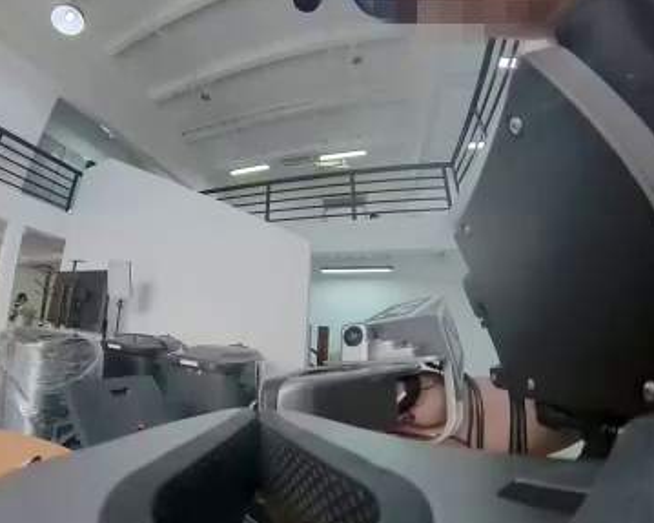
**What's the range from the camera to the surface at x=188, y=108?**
20.9 feet

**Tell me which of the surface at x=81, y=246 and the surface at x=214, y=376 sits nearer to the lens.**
The surface at x=214, y=376

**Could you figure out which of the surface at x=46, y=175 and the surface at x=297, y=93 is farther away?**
The surface at x=297, y=93

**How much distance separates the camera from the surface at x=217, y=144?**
25.6 feet

